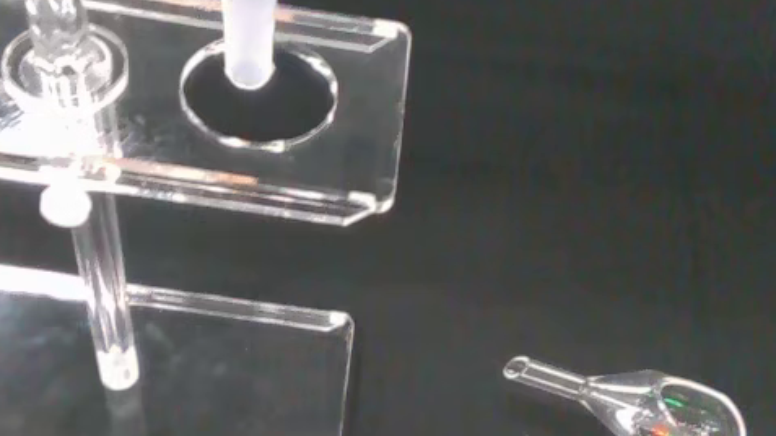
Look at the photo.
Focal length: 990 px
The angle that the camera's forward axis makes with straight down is 39 deg.
